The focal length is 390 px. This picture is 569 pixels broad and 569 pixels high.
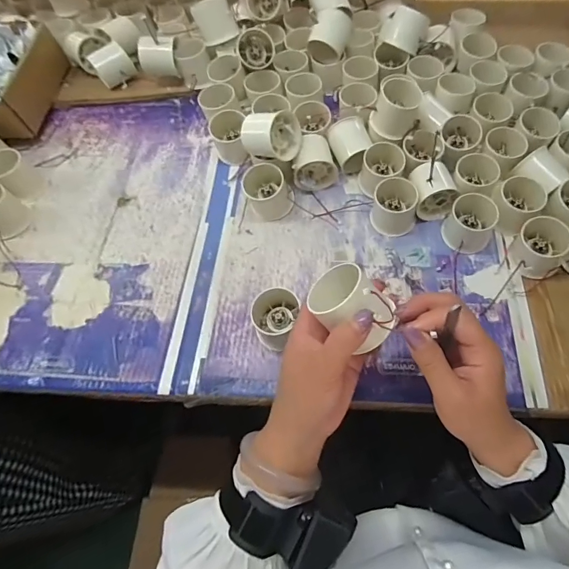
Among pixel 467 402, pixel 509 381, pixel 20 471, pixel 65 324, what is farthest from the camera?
pixel 20 471

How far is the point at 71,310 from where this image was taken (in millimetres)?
498

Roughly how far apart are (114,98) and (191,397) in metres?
0.49

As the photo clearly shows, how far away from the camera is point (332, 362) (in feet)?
0.93

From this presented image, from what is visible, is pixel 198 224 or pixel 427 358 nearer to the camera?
pixel 427 358

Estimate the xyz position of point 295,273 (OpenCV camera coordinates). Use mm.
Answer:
(17, -15, 469)

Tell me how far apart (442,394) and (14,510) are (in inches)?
32.57

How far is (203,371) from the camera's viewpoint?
17.38 inches

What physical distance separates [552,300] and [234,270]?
1.208 feet

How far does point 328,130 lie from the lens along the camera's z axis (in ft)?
1.59

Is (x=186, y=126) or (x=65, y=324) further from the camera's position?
(x=186, y=126)

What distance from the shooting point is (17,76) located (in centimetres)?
57.3

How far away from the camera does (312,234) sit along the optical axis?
48.7 cm

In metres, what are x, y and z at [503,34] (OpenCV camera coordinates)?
(0.390, -0.446, 0.608)

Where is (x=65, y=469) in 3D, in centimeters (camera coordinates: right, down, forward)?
(-40.6, 34.6, 84.9)

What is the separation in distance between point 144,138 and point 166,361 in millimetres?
344

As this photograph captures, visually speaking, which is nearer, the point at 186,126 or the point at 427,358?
the point at 427,358

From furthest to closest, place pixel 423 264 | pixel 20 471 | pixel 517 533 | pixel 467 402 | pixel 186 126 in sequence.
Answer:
pixel 20 471
pixel 186 126
pixel 423 264
pixel 517 533
pixel 467 402

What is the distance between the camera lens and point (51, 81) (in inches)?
24.92

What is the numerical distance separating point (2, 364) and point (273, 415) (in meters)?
0.34

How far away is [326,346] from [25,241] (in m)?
0.46

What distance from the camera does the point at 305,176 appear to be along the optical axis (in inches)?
19.36

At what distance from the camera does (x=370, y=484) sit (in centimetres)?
39.7
